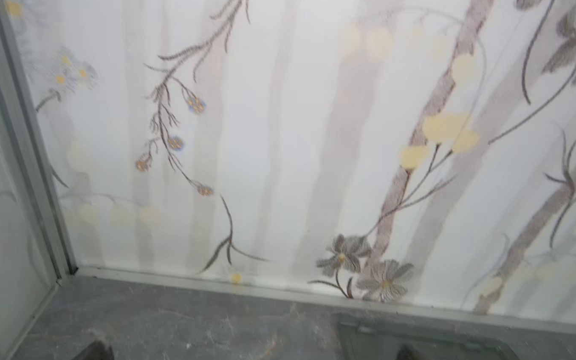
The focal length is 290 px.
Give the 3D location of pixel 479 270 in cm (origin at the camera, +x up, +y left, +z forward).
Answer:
(-16.0, -35.5, 58.0)

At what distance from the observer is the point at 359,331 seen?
1.630ft

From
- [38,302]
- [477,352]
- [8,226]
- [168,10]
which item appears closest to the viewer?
[168,10]

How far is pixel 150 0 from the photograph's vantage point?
315mm

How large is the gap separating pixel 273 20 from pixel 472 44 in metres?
0.247

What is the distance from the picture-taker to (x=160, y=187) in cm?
42.8

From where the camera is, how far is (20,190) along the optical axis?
0.357 m

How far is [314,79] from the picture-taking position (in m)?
0.383

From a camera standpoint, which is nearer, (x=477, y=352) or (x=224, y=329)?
(x=224, y=329)

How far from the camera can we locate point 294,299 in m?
0.522

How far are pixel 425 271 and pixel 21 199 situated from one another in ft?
2.256

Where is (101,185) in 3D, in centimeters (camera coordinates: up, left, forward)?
(-0.8, 29.4, 41.2)

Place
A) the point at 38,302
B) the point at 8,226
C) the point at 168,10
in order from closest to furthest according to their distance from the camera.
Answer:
the point at 168,10, the point at 8,226, the point at 38,302

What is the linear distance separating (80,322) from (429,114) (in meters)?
0.581

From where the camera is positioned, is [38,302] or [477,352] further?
[477,352]

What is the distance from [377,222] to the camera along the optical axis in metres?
0.507

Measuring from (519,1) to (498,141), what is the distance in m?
0.170

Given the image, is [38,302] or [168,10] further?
[38,302]

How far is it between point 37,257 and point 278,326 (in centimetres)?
41.2

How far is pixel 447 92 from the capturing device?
0.413 meters

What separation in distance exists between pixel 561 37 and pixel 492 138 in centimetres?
12.6

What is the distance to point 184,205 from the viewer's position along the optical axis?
1.472ft

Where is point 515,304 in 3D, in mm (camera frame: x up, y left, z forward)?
(-240, -458, 632)
